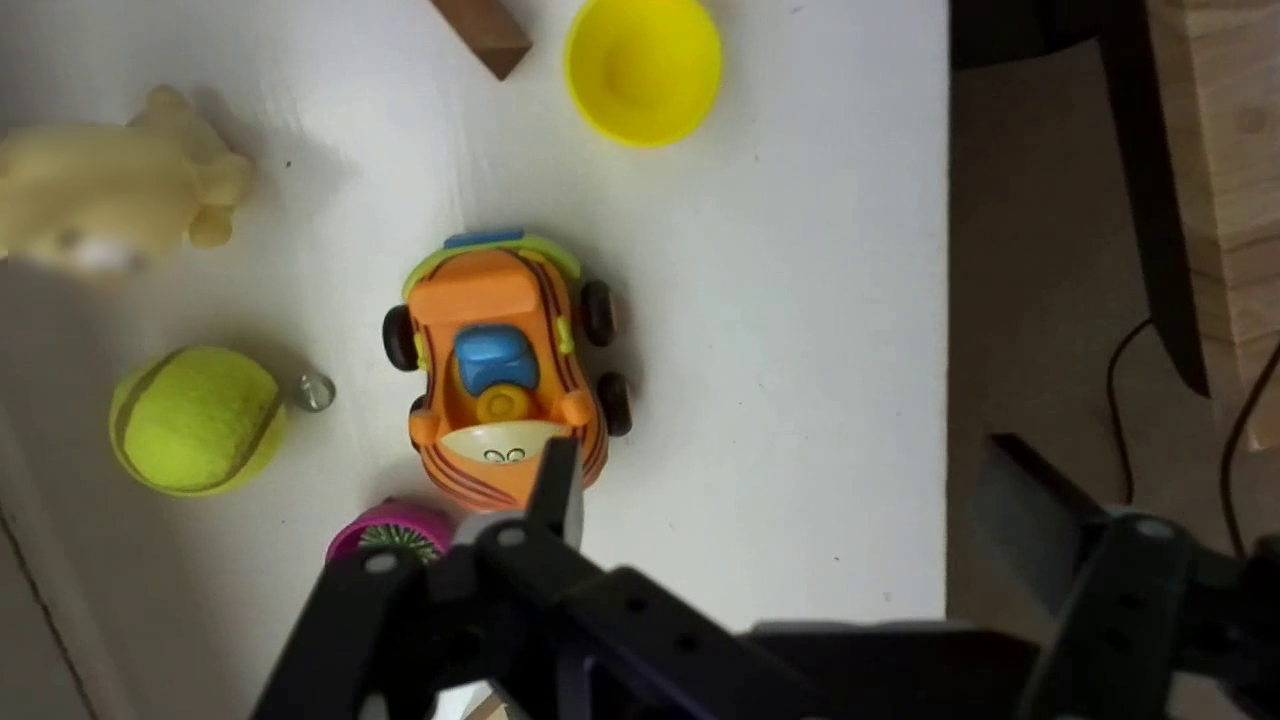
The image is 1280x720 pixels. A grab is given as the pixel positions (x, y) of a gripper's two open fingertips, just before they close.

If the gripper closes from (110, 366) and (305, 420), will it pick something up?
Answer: Yes

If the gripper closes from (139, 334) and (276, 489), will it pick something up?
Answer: Yes

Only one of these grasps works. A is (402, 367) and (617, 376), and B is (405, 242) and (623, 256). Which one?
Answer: A

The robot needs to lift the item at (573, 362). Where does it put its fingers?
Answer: [[398, 382], [618, 370]]

